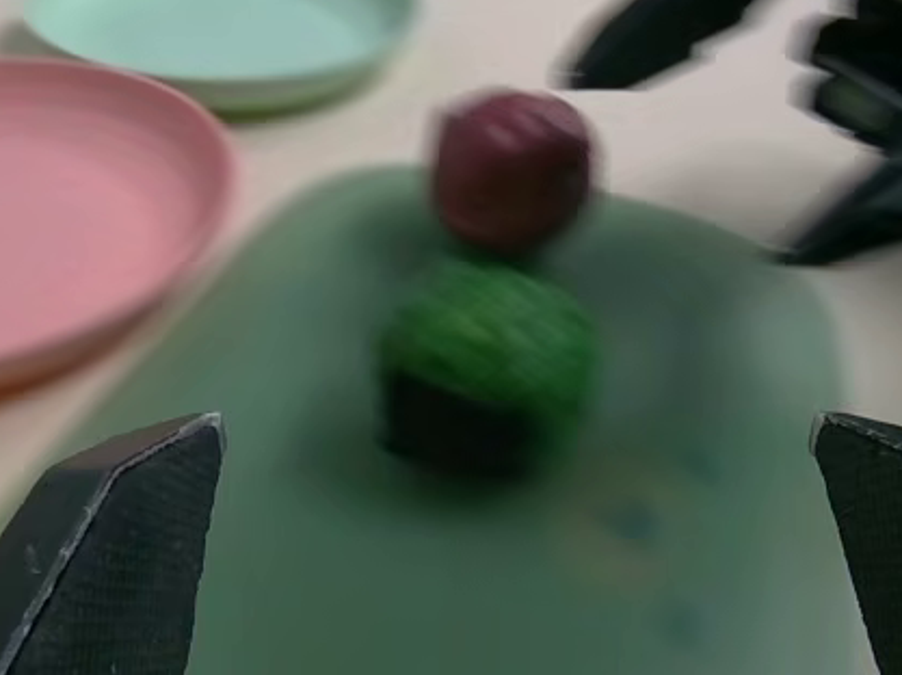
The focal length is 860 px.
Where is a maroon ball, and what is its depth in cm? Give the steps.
Position in the image: (509, 169)
Endpoints: (513, 91), (513, 258)
Span in pixels = 258 − 91 = 167 px
Physical span ≈ 5.4 cm
Depth = focal length × physical span ÷ span in pixels = 860 × 5.4 ÷ 167 = 27.8 cm
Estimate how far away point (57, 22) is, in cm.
40.8
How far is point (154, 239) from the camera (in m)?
0.298
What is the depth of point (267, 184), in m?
0.335
